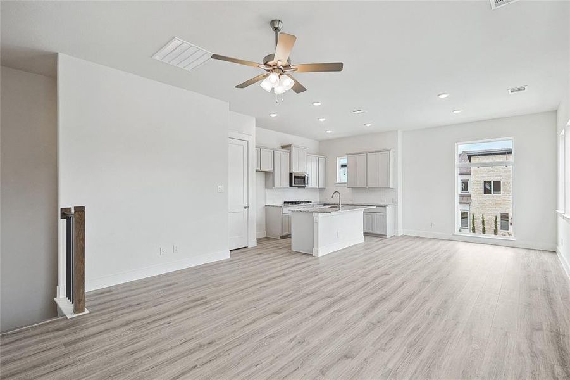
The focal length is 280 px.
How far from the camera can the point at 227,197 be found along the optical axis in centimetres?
533

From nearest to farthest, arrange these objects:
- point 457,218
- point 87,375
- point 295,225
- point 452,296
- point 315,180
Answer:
point 87,375
point 452,296
point 295,225
point 457,218
point 315,180

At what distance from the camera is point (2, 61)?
11.6 ft

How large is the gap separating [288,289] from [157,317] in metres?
1.56

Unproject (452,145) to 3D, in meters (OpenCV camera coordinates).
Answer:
(4.21, -1.13, 7.11)

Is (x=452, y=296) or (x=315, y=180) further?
(x=315, y=180)

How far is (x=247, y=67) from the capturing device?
378 cm

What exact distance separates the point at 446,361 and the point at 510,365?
46cm

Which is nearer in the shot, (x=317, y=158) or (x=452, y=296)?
(x=452, y=296)

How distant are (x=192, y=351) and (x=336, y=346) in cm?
120

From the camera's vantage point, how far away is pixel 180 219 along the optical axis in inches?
181

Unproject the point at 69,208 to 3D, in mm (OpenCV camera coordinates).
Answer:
(-2522, 218, 3297)

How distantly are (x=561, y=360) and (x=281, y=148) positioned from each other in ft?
22.1

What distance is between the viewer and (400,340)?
2473 mm

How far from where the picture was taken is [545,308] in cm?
313

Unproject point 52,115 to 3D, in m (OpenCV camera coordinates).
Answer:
(-3.37, -1.08, 4.08)

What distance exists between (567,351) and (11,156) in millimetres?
6382

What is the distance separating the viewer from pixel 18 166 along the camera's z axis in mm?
3803

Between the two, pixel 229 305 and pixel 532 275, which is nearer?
pixel 229 305

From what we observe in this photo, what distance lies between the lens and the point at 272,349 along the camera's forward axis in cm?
233

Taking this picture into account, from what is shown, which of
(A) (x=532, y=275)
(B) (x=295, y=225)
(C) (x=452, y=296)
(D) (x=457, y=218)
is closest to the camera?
(C) (x=452, y=296)

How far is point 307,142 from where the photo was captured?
9094mm

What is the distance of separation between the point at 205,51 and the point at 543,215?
7.23 meters
